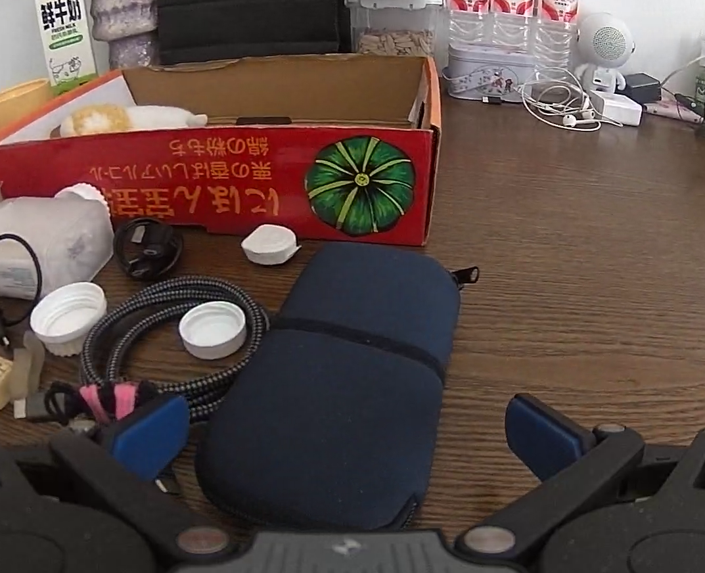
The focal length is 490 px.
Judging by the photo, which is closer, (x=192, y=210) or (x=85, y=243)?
(x=85, y=243)

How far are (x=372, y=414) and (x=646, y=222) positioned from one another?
0.278m

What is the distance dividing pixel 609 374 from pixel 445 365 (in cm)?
8.0

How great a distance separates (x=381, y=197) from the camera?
10.28 inches

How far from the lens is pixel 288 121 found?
18.25 inches

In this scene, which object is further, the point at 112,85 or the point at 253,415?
the point at 112,85

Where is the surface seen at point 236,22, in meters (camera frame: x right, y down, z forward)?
(-0.151, -0.344, 0.558)

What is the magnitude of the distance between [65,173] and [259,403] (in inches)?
9.00

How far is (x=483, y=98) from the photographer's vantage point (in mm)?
547

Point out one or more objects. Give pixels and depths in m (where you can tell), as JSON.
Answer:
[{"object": "coiled braided cable", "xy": [164, 333]}, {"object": "white cap", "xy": [213, 330], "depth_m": 0.210}, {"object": "navy zip pouch", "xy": [348, 372], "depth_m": 0.159}, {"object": "plush toy", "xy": [118, 119], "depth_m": 0.322}, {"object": "red cardboard box", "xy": [217, 185], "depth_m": 0.269}]

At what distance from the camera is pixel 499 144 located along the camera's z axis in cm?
42.1

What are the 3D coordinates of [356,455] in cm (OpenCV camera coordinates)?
(0.1, 5.0, 13.8)

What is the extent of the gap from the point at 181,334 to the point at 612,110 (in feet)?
1.764

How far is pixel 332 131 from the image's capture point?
0.240 metres

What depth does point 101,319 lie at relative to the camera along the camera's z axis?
0.676 feet

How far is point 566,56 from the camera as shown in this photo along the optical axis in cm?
57.8

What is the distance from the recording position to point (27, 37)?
0.688m
